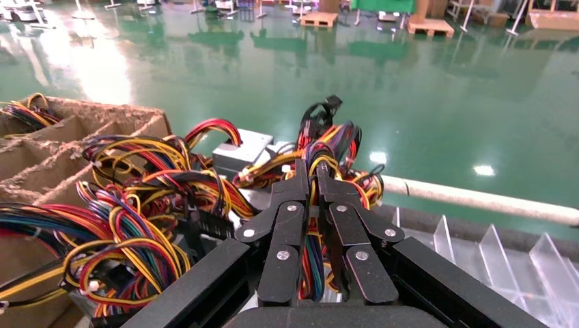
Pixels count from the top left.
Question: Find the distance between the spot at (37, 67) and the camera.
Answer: 11.3 ft

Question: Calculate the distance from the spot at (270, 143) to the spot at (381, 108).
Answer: 8.8 ft

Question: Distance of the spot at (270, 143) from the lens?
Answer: 1.5 ft

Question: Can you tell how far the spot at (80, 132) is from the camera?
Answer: 1.6 ft

